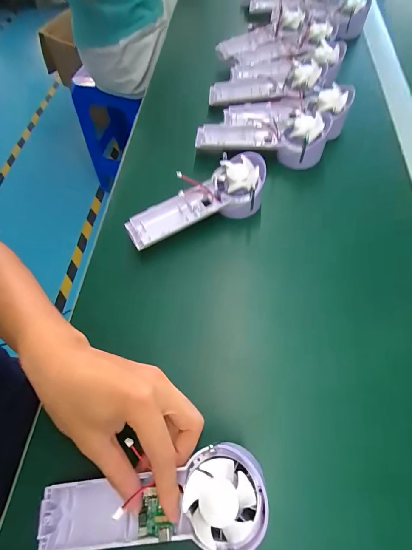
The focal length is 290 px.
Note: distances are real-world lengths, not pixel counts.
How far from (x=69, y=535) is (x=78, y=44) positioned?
42.71 inches

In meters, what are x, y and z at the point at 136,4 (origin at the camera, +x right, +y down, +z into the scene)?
(-0.185, -0.721, 0.781)

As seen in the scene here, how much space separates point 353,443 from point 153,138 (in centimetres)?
146.3

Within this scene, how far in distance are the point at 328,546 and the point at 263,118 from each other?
59.1 centimetres

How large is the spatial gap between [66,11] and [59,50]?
1.089 m

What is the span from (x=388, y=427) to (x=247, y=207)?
38.8 centimetres

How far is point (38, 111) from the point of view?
1622 millimetres

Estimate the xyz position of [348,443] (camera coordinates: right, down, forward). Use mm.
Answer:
(221, 260, 453)

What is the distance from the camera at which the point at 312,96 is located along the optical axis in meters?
0.411

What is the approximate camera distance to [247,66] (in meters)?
0.479

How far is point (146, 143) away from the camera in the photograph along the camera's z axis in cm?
147.4

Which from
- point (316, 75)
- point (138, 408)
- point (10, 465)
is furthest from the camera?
point (316, 75)

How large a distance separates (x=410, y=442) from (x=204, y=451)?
1.197 ft

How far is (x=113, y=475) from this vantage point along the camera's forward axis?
0.213 metres

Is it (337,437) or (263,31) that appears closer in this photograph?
(337,437)

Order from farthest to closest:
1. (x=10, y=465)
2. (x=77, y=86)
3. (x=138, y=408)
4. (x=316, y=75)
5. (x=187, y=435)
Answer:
(x=77, y=86), (x=316, y=75), (x=10, y=465), (x=187, y=435), (x=138, y=408)

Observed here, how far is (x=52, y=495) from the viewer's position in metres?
0.235

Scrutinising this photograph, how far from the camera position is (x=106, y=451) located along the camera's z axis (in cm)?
21.3

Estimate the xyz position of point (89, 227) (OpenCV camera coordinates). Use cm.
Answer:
(-50.8, -20.8, 127.8)

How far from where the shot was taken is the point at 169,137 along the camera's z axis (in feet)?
4.772

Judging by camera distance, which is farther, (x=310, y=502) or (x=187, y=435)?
(x=310, y=502)

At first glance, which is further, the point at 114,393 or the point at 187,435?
the point at 187,435

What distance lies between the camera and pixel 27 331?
249 millimetres
